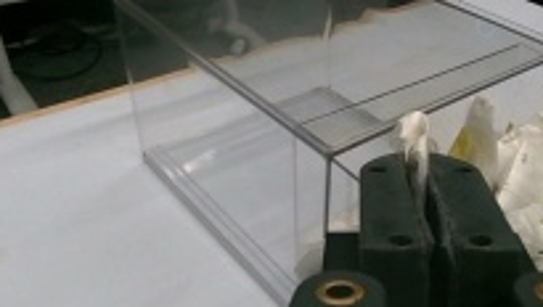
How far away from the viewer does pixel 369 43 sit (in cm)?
38.8

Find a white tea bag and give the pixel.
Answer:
(411, 133)

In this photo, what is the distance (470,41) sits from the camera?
1.019 ft

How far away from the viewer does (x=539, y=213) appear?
0.226 meters

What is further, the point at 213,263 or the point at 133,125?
the point at 133,125

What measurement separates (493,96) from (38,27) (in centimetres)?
206.1

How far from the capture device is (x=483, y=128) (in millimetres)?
255

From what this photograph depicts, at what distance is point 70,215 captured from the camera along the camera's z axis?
34.4 cm

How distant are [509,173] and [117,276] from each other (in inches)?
7.85

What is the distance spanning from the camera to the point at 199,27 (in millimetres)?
361

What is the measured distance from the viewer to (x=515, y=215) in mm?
226

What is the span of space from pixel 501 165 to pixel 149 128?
203mm

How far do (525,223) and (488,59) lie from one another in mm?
83

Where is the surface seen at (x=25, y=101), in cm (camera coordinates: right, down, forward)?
(-66.2, -14.0, 168.8)

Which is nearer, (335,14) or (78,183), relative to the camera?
(78,183)

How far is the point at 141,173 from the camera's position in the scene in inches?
14.77

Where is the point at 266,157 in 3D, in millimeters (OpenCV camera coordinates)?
(-1, 2, 240)

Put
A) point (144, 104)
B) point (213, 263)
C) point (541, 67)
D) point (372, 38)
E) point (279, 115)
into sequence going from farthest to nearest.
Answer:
point (372, 38)
point (144, 104)
point (213, 263)
point (541, 67)
point (279, 115)
